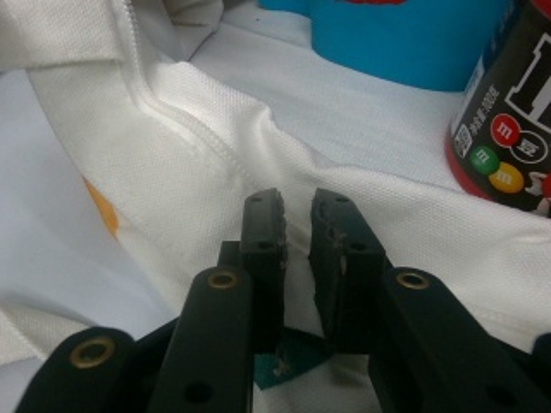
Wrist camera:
ok so the spot at pixel (x=391, y=219) and the spot at pixel (x=355, y=140), which one is further away from the camera in this shot
Reply in plain English.
Answer: That would be the spot at pixel (x=355, y=140).
How far away from the viewer does the spot at pixel (x=116, y=300) sit? A rough figure will do. Reply in plain English.
Answer: I'd say 4 in.
Say which is nearer to the lens: the spot at pixel (x=508, y=193) or the spot at pixel (x=262, y=222). Reply in plain English.
Answer: The spot at pixel (x=262, y=222) is in front.
How far is the spot at pixel (x=520, y=54) away from the white cloth at pixel (x=374, y=198)? A rough figure will do. Reply in plain English.
Answer: roughly 2 in
Quick one: depth of the white cloth at pixel (x=374, y=198)? A rough figure will do. Reply in plain English.
Answer: It's about 4 in away.
How far away from the viewer does the spot at pixel (x=520, y=54) sit? A rough figure will do. Reply in plain English.
Answer: The camera is 4 in from the spot at pixel (x=520, y=54).
